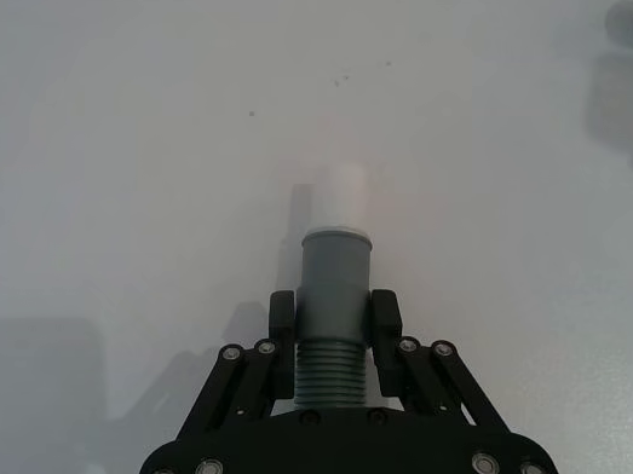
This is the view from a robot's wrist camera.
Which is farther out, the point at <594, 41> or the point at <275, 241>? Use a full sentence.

Of the pair the point at <594, 41> and the point at <275, 241>, the one farther out is the point at <594, 41>.

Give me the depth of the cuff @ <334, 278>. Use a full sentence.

The scene depth at the cuff @ <334, 278> is 163 millimeters.

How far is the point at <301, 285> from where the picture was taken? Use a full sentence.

The range from the camera to the point at <301, 285> is 167 millimeters.

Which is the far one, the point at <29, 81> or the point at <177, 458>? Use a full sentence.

Looking at the point at <29, 81> and the point at <177, 458>, the one further back is the point at <29, 81>.

